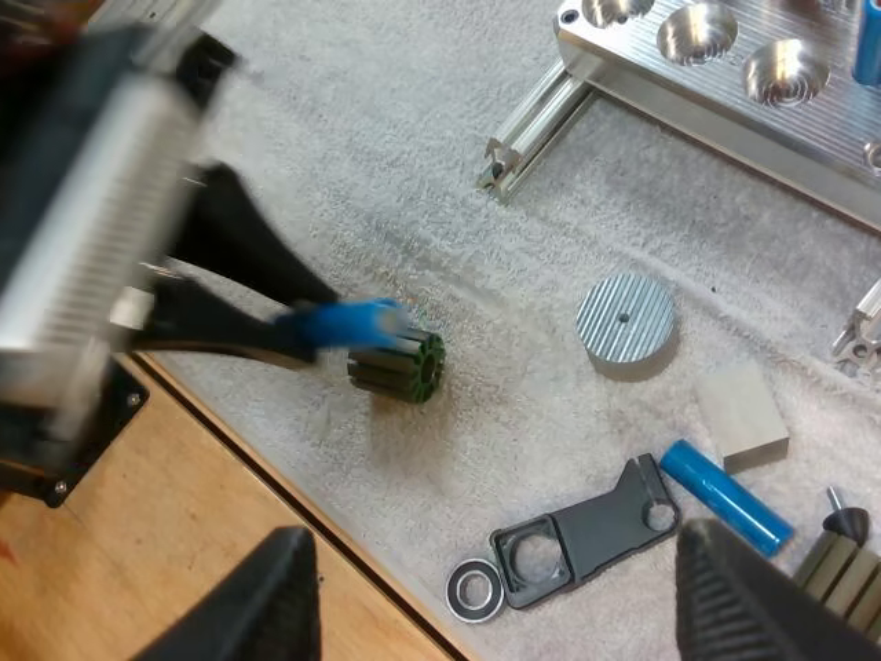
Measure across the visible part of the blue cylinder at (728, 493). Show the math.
Real span: about 1.7 cm
Edge pixels: (714, 511), (737, 484)
Span in the image = sqrt((737 - 714)^2 + (511 - 484)^2) = 35 px
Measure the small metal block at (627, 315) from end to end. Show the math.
Real span: about 5.5 cm
Edge pixels: (627, 274), (627, 380)
Span in the image = 380 - 274 = 106 px
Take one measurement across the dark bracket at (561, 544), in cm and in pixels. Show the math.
Real span: about 9.0 cm
Edge pixels: (502, 576), (665, 490)
Span in the image = sqrt((665 - 502)^2 + (576 - 490)^2) = 184 px
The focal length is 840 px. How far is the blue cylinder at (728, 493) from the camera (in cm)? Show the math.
Depth = focal length * real span / span in the image = 840 * 1.7 / 35 = 40.8 cm
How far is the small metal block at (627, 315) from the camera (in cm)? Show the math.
Depth = focal length * real span / span in the image = 840 * 5.5 / 106 = 43.6 cm
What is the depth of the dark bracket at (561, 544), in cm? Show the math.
Depth = focal length * real span / span in the image = 840 * 9.0 / 184 = 41.1 cm
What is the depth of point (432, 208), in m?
0.523
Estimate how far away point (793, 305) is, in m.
0.429
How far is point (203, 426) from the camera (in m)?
0.521
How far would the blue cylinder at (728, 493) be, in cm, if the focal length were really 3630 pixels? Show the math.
Depth = focal length * real span / span in the image = 3630 * 1.7 / 35 = 176.3 cm
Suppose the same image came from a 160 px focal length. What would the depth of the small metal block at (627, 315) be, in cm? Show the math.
Depth = focal length * real span / span in the image = 160 * 5.5 / 106 = 8.3 cm
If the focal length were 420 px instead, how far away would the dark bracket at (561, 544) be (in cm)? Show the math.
Depth = focal length * real span / span in the image = 420 * 9.0 / 184 = 20.5 cm
